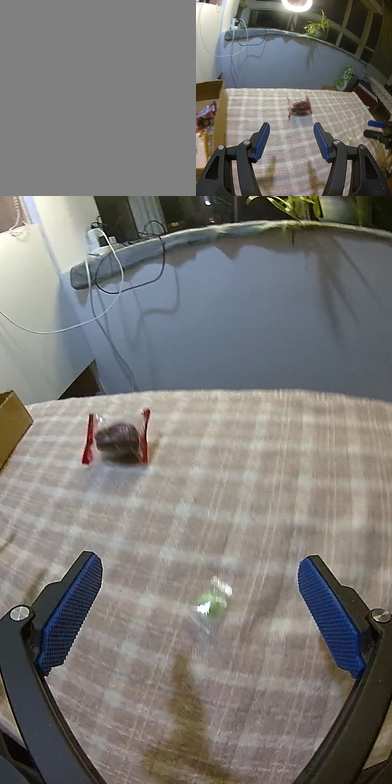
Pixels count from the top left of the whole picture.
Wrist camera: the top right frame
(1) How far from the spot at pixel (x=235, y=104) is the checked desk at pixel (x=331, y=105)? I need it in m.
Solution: Looks like 0.323 m.
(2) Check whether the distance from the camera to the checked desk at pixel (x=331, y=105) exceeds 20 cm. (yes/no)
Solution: Yes.
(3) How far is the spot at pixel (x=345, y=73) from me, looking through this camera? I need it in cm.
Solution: Roughly 82.8 cm from the viewpoint.
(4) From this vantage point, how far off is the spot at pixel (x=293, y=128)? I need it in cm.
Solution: Close to 22.1 cm.
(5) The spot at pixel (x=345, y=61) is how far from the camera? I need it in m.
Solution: I'd estimate 0.806 m.
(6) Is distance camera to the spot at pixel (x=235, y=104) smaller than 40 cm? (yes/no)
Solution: Yes.
